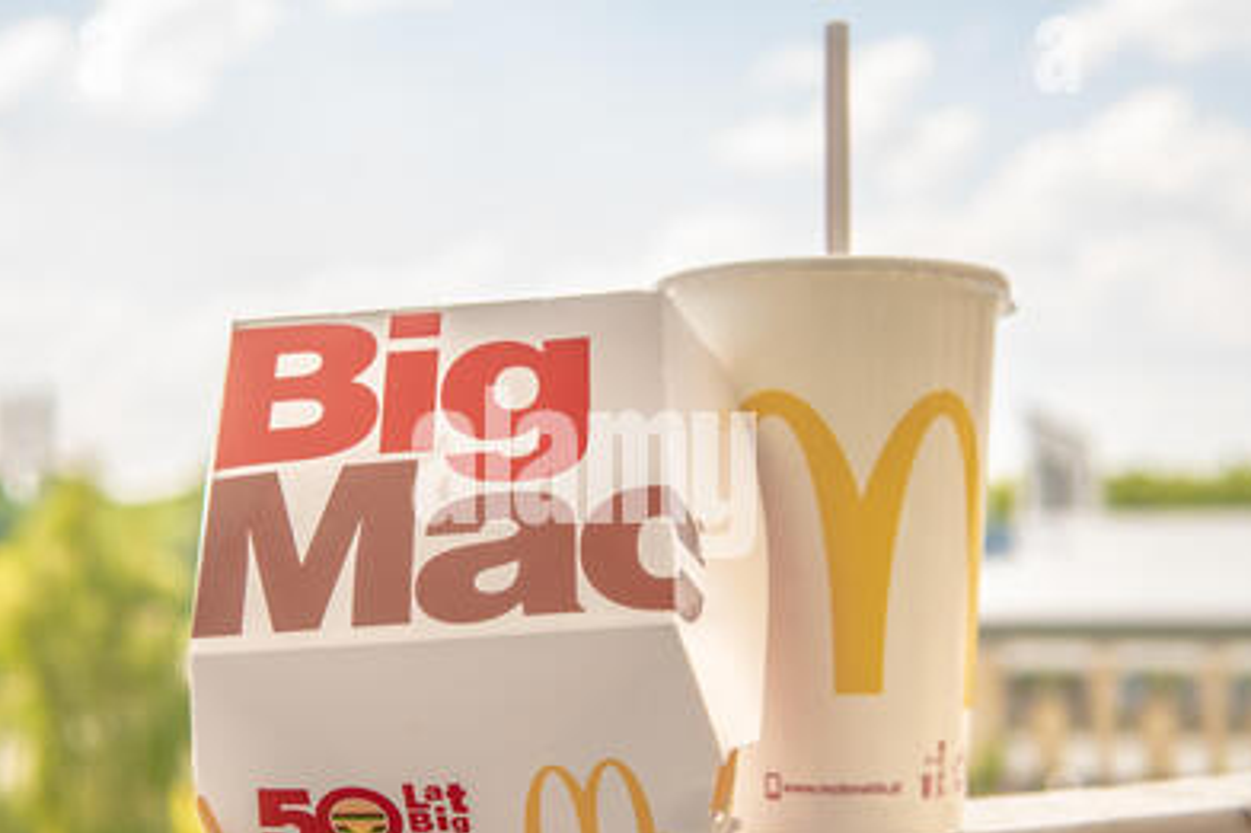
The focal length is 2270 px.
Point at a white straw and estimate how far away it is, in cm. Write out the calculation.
Position in the image: (837, 138)
Endpoints: (837, 23), (837, 253)
Span in the image = 253 − 23 = 230 px
Physical span ≈ 6.2 cm
Distance from the camera = focal length × physical span ÷ span in the image = 2270 × 6.2 ÷ 230 = 61.2 cm
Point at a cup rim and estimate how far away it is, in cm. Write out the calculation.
Position in the image: (860, 263)
Endpoints: (662, 279), (1006, 279)
Span in the image = 1006 − 662 = 344 px
Physical span ≈ 9.1 cm
Distance from the camera = focal length × physical span ÷ span in the image = 2270 × 9.1 ÷ 344 = 60.0 cm
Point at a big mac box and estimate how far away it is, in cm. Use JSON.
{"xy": [477, 592], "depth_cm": 53.7}
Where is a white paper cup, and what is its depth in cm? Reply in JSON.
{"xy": [860, 531], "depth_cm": 58.2}
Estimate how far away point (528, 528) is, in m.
0.543
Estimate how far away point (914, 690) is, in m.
0.586
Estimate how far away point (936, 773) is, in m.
0.593
